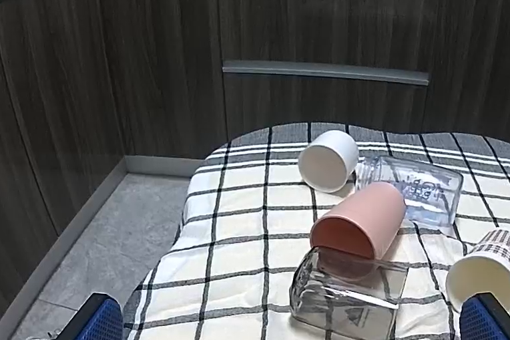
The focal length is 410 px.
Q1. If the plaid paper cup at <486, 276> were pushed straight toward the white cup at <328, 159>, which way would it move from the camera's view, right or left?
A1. Left.

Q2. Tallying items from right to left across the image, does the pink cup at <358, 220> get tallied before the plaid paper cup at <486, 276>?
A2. No.

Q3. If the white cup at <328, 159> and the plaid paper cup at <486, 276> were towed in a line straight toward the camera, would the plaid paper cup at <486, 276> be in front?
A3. Yes.

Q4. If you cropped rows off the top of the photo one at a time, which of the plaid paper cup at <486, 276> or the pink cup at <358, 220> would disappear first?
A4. The pink cup.

